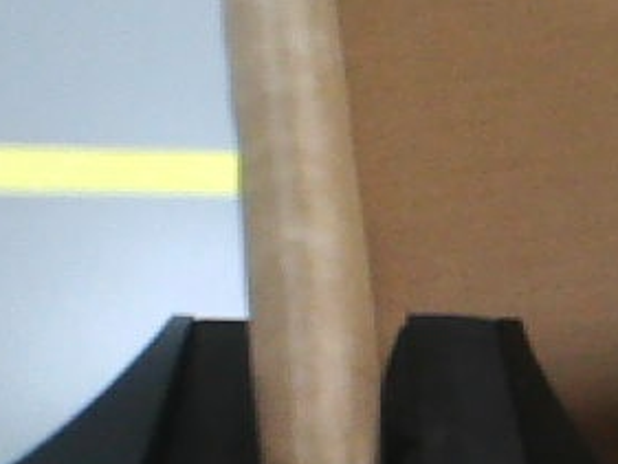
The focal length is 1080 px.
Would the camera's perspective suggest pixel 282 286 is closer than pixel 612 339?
Yes

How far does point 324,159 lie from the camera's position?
0.090m

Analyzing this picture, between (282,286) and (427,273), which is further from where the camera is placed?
(427,273)

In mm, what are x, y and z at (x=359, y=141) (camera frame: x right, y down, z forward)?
(15, -27, 320)

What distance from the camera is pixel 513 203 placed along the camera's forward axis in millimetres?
308

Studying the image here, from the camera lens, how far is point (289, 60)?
0.091 m

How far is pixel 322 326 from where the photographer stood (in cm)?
8.8

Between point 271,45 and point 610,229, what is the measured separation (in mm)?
231

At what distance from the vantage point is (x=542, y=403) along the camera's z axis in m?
0.098

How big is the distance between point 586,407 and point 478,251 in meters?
0.052

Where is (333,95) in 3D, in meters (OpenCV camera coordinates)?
(0.002, -0.012, 0.094)

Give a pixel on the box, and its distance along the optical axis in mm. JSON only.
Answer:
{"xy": [590, 119], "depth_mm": 307}

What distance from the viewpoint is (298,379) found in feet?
0.284

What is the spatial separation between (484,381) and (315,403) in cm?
1.9

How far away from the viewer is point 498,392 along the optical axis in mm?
97

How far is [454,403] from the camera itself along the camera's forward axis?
0.095m
